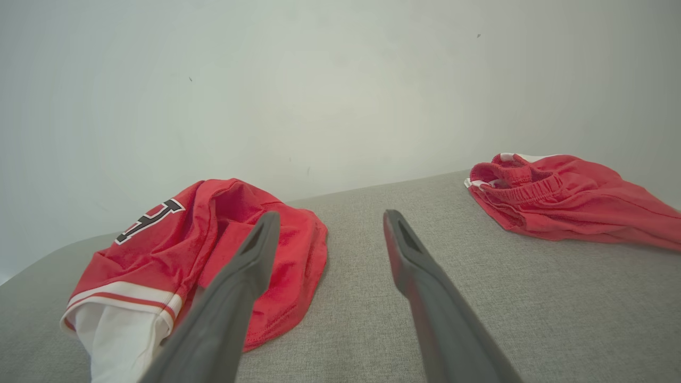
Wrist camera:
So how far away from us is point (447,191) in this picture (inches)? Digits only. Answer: 14.8
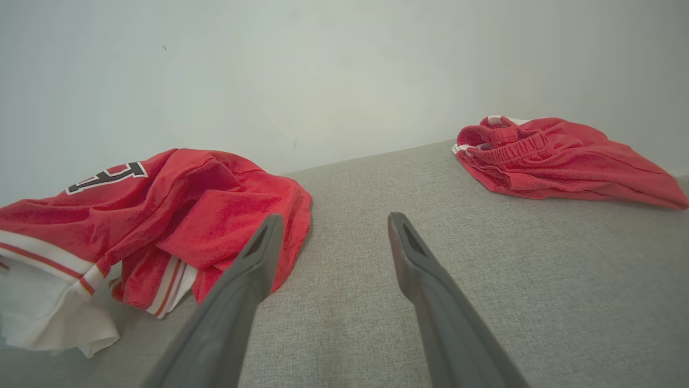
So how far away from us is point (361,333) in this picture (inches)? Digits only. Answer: 7.1
